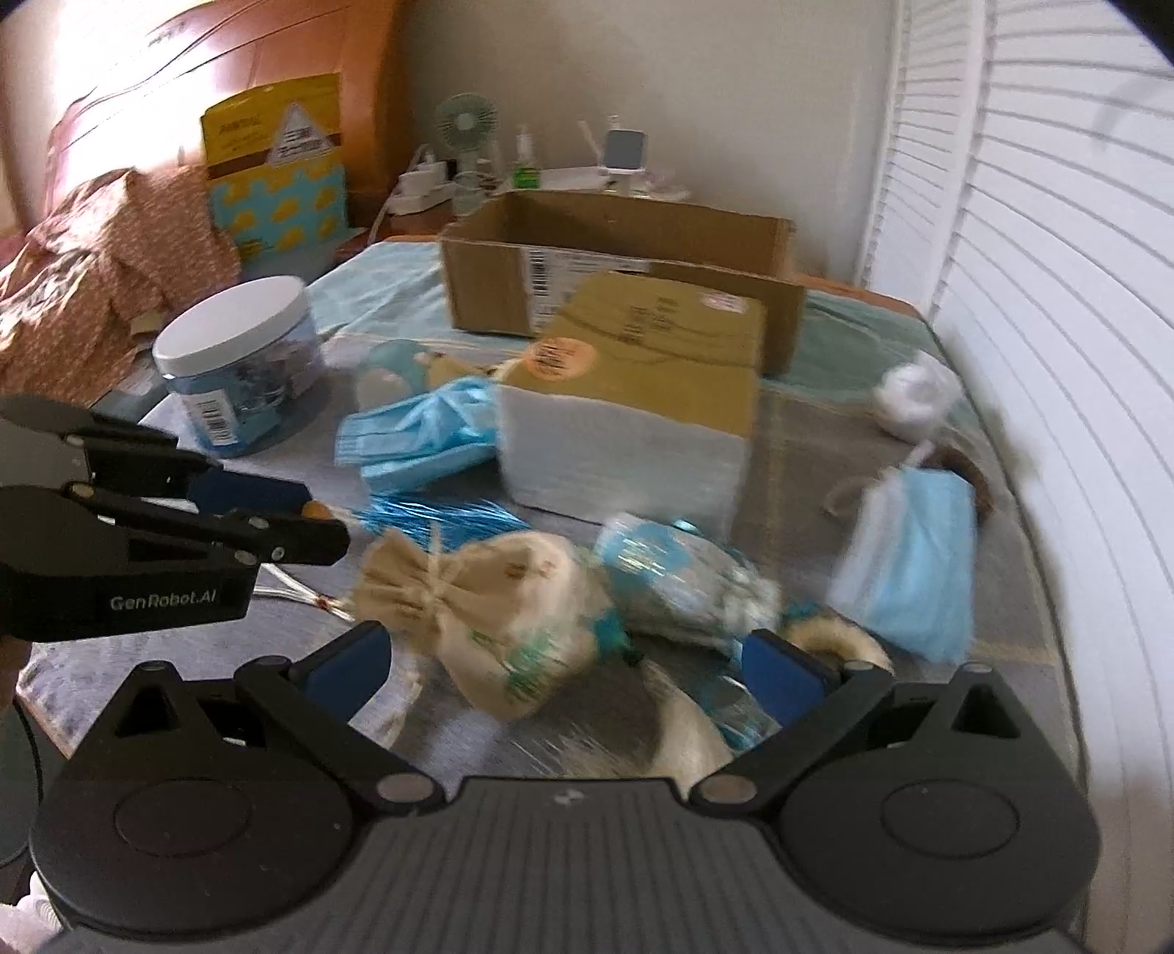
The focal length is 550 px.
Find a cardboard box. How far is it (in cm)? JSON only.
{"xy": [629, 409], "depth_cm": 18.8}
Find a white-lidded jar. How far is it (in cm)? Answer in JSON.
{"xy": [242, 356], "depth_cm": 23.7}
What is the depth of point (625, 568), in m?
0.19
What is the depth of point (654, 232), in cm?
39.2
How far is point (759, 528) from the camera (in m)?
0.23
